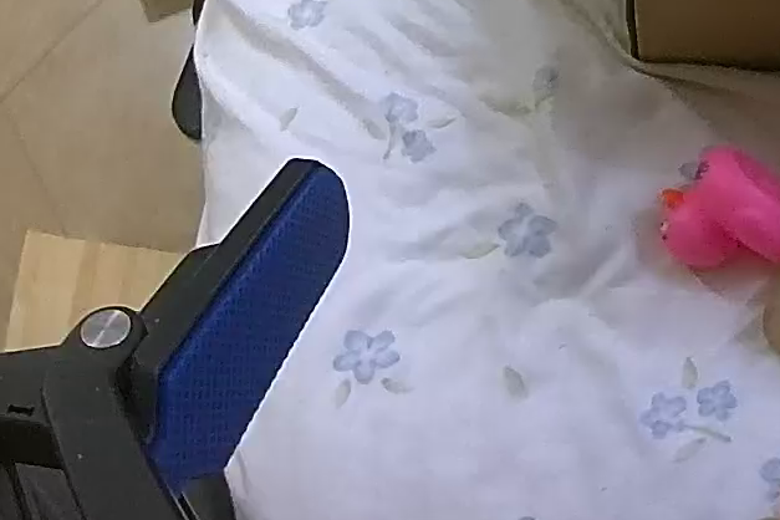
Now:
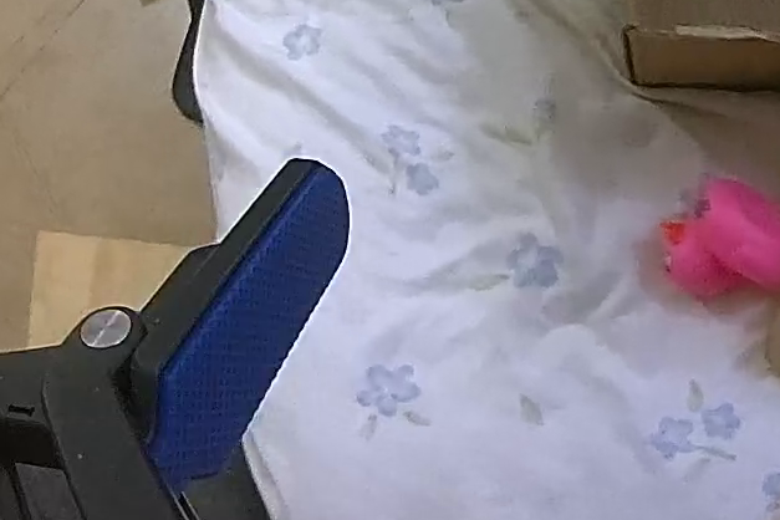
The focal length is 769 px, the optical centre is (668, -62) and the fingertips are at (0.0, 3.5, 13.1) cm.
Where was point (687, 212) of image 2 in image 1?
[688, 182]
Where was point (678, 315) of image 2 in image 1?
[675, 288]
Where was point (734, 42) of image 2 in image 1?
out of view
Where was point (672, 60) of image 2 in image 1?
[676, 29]
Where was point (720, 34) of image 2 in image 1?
out of view
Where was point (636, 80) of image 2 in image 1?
[640, 54]
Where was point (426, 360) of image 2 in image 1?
[408, 326]
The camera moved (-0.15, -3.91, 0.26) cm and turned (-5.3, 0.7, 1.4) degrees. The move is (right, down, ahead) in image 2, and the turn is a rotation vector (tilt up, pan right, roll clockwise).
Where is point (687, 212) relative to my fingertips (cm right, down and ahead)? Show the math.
Match in image 1: (688, 182)
Lens distortion: small
Without the rotation = (688, 182) rotated by (5.3, -0.7, -1.4) degrees = (683, 105)
Shift in y = 105 - 212 = -107 px
Pixels from centre = 105 - (-62) = 167 px
Depth = (focal length · move down - pixels from centre · move ahead) / shift = (769 · (-3.91) - 167 · 0.26) / (-107) = (-3006.79 - 43.42) / (-107) = -3050.21 / (-107) = 28.5 cm
Right of the camera ≈ 0.7 cm
Down from the camera ≈ 10.6 cm
Offset = (right, down, depth) - fingertips = (0.7, 10.6, 28.5) - (0.0, 3.5, 13.1) = (0.7, 7.1, 15.4) cm
If I closed now, would that point be between the fingertips? no
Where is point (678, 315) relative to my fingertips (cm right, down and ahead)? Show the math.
Match in image 1: (675, 288)
Lens distortion: too large to triangulate
Depth by eye ≈ 25.9 cm
Right of the camera ≈ 0.4 cm
Down from the camera ≈ 13.9 cm
Offset = (right, down, depth) - fingertips = (0.4, 13.9, 25.9) - (0.0, 3.5, 13.1) = (0.4, 10.4, 12.8) cm
If I closed now, would that point be between the fingertips? no
